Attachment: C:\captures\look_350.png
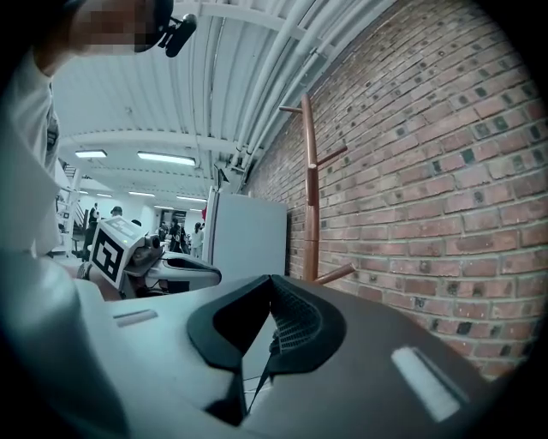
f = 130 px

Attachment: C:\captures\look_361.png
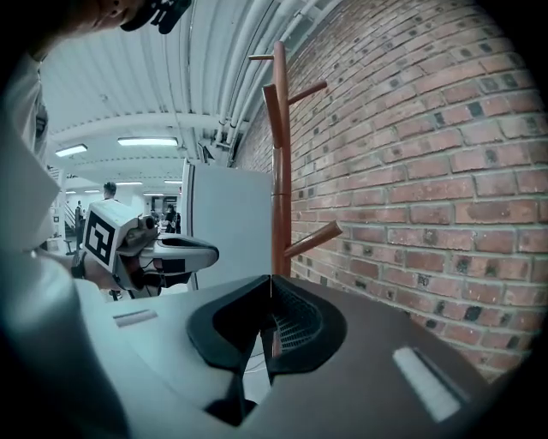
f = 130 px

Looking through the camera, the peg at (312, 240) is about 0.158 meters away.
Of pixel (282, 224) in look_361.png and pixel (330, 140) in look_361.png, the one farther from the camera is pixel (330, 140) in look_361.png.
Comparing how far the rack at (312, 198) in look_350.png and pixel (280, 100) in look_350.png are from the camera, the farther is pixel (280, 100) in look_350.png.
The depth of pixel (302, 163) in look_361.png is 0.655 meters.
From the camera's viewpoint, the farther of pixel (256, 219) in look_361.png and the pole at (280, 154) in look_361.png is pixel (256, 219) in look_361.png.
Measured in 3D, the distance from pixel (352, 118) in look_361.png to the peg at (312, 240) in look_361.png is 0.506 meters.
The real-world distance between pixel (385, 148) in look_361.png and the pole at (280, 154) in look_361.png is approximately 0.352 meters.
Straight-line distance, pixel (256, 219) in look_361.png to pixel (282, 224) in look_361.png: 0.619 meters.
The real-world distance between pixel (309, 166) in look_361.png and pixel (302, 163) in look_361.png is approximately 0.063 meters.
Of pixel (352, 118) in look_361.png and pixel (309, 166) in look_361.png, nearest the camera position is pixel (352, 118) in look_361.png.
